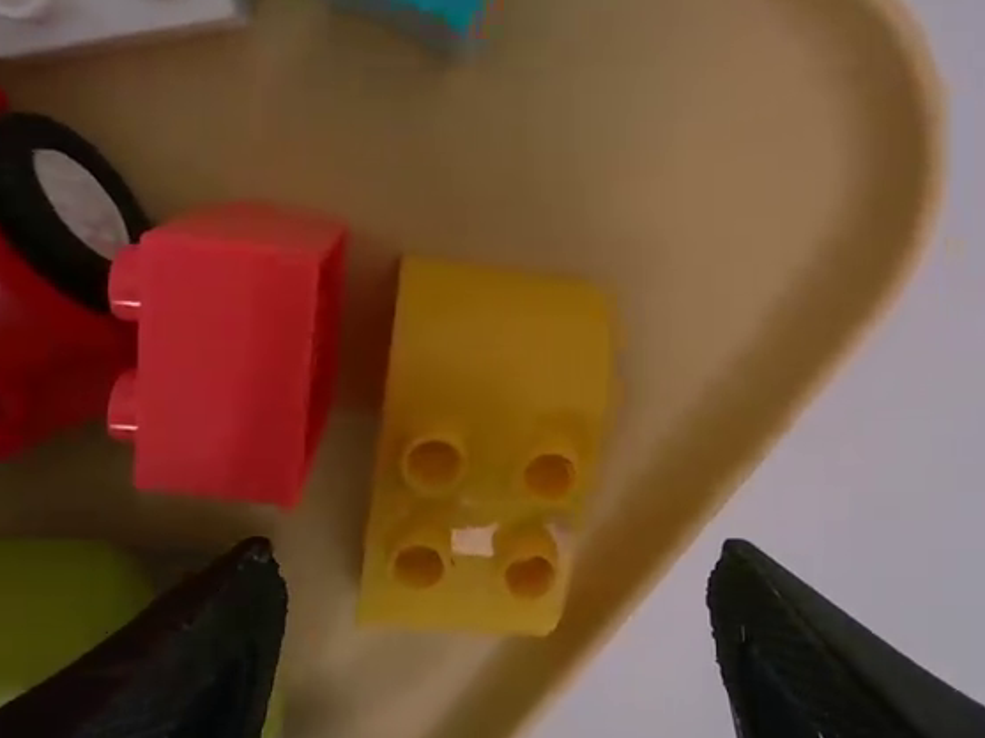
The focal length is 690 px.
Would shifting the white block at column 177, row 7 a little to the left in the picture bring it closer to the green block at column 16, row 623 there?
Yes
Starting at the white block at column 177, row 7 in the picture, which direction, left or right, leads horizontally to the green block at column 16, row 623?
Left
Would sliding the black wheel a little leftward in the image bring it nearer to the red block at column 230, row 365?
No
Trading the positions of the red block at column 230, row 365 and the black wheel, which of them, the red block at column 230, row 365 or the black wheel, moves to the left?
The red block
